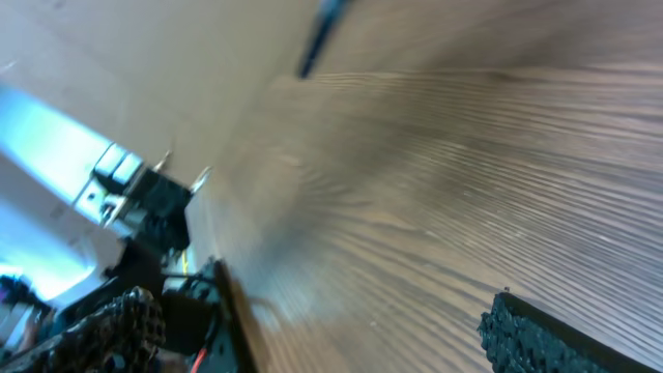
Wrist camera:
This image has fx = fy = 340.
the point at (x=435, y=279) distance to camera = 24.2 cm
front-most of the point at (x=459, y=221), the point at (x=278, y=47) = the point at (x=459, y=221)
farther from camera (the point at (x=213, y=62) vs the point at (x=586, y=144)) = the point at (x=213, y=62)
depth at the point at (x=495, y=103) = 28.6 cm
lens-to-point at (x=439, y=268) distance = 24.4 cm
